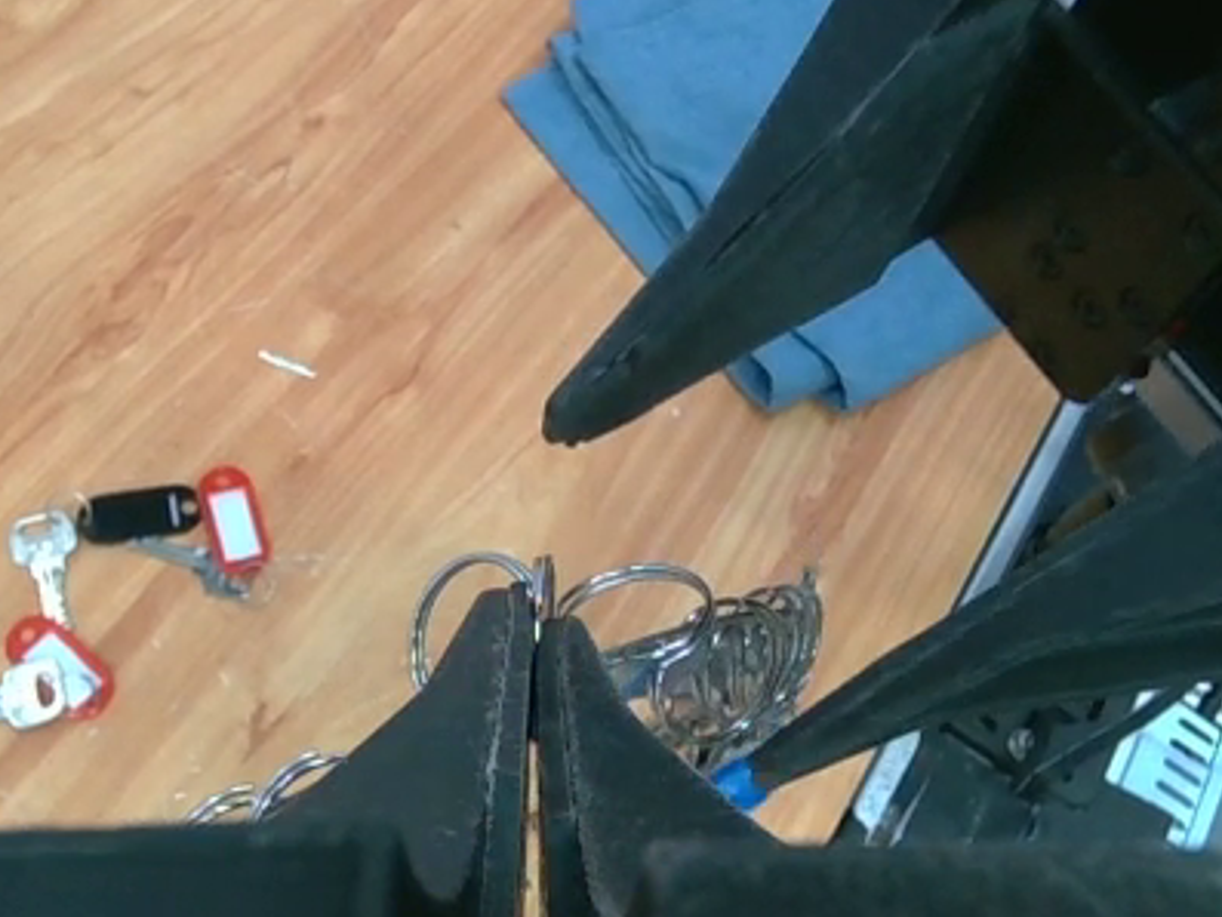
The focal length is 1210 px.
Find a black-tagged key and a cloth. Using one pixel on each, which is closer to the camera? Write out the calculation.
Black-tagged key: pixel (121, 518), depth: about 47.3 cm
Cloth: pixel (647, 103), depth: about 58.6 cm
Depths: 47.3 < 58.6
Closer: black-tagged key
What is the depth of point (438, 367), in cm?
52.9
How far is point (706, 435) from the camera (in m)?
0.534
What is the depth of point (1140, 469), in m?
0.410
